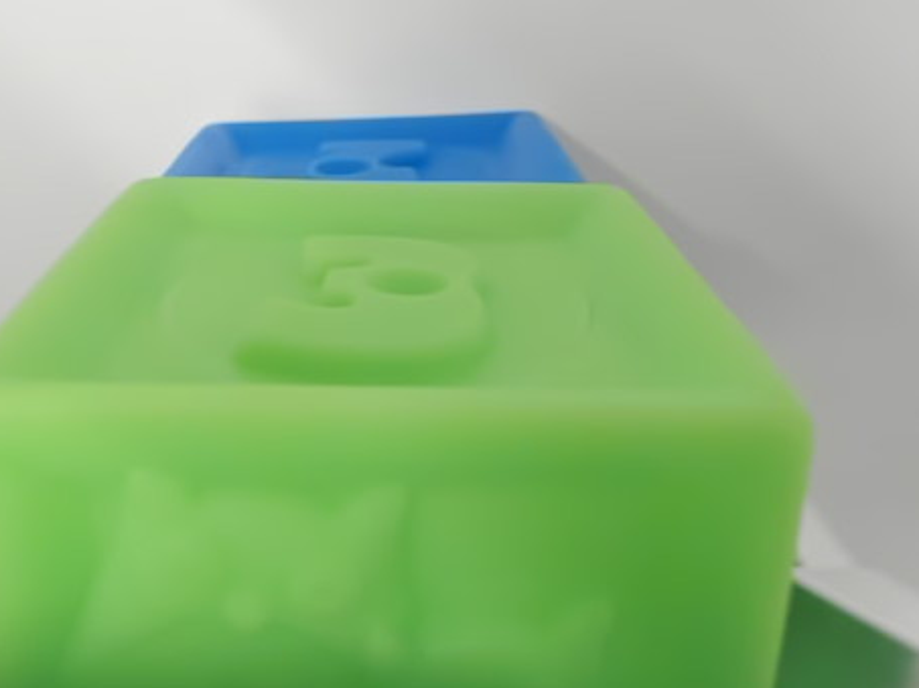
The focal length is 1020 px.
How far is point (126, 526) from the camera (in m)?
0.071
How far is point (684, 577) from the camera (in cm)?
7.4
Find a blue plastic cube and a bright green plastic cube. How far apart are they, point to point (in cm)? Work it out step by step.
Blue plastic cube: at (481, 145), depth ≈ 15.0 cm
Bright green plastic cube: at (309, 449), depth ≈ 7.0 cm
Difference across the image ≈ 3.3 cm
Depth difference = 15.0 − 7.0 = 8.0 cm
Straight-line distance = √(difference across the image² + depth difference²) = √(3.3² + 8.0²) = 8.7 cm
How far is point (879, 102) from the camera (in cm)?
16.2
